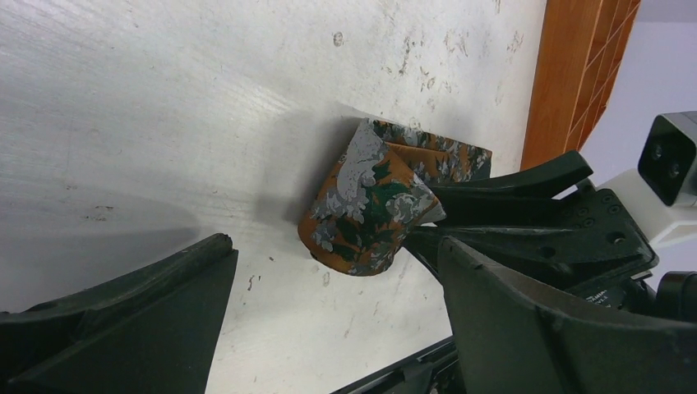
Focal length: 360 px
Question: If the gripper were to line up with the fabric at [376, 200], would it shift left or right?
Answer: right

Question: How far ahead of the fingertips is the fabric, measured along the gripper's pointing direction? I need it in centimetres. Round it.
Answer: 3

